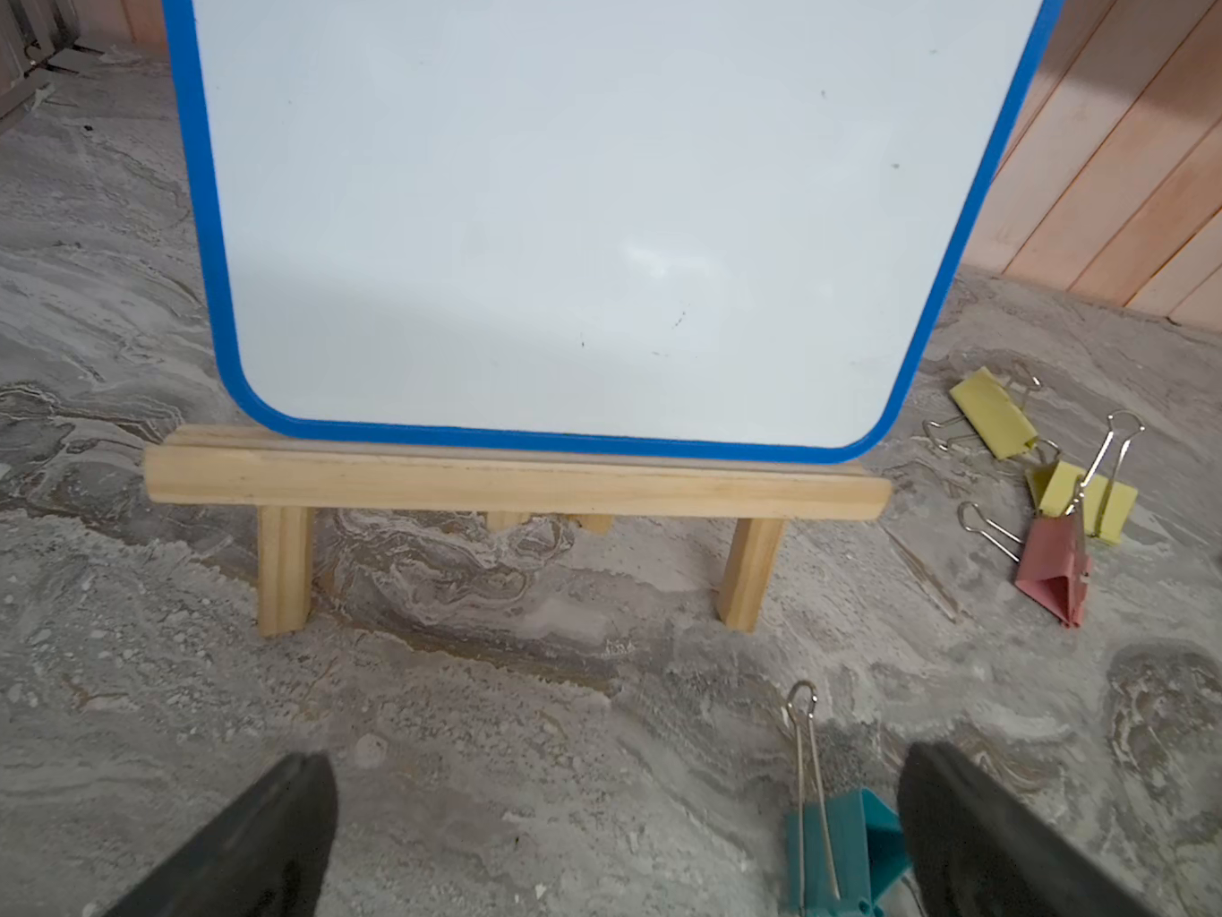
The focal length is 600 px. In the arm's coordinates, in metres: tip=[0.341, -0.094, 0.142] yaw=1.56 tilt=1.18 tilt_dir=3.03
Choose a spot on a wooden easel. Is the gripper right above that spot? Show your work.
Wooden easel: at (211, 465)
Going straight down, the gripper lands at: (521, 865)
Offset right in the image ≈ -0.098 m
Offset up in the image ≈ 0.072 m
Image right, in the arm's axes = (cos(yaw), sin(yaw)) = (cos(1.56), sin(1.56)) = (0.011, 1.000)
Image up, in the arm's axes = (-sin(yaw), cos(yaw)) = (-1.000, 0.011)
Move = offset right × image right + offset up × image up = -0.098 × (0.011, 1.000) + 0.072 × (-1.000, 0.011) = (-0.073, -0.097) m
New position = tip + move = (0.341, -0.094) + (-0.073, -0.097) = (0.268, -0.191) m
Distance to move = √((-0.073)² + (-0.097)²) = 0.121 m
Lined up (within 0.02 m)? 0.121 ≥ 0.02, so no
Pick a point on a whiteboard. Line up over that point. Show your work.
Whiteboard: at (600, 132)
Going straight down, the gripper lands at: (521, 865)
Offset right in the image ≈ -0.012 m, after correcting for the viewing angle (in raw pixels, the point is right of the landing spot)
Offset up in the image ≈ 0.124 m
Image right, in the arm's axes = (cos(yaw), sin(yaw)) = (cos(1.56), sin(1.56)) = (0.011, 1.000)
Image up, in the arm's axes = (-sin(yaw), cos(yaw)) = (-1.000, 0.011)
Move = offset right × image right + offset up × image up = -0.012 × (0.011, 1.000) + 0.124 × (-1.000, 0.011) = (-0.124, -0.011) m
New position = tip + move = (0.341, -0.094) + (-0.124, -0.011) = (0.217, -0.105) m
Distance to move = √((-0.124)² + (-0.011)²) = 0.124 m
Lined up before moving (within 0.02 m)? 0.124 ≥ 0.02, so no
